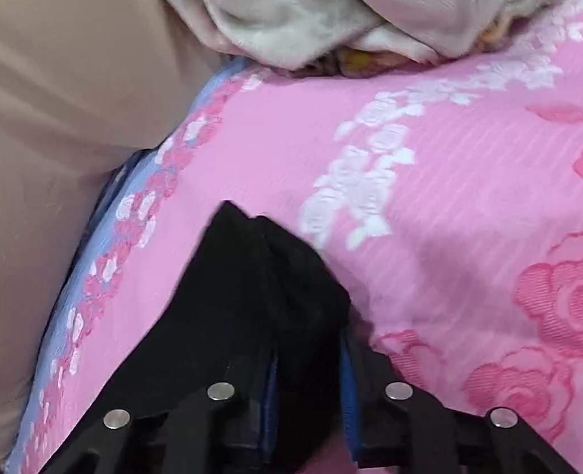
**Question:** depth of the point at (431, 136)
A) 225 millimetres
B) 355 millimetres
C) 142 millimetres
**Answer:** C

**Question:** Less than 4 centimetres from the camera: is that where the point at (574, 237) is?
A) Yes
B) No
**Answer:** B

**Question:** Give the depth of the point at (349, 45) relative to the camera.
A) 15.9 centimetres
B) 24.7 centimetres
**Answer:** B

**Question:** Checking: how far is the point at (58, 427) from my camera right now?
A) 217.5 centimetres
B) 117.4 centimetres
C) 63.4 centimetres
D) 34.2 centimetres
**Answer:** D

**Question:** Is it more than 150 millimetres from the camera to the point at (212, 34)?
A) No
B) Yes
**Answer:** B

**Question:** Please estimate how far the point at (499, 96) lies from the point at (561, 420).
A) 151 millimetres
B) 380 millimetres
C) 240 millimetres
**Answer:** A

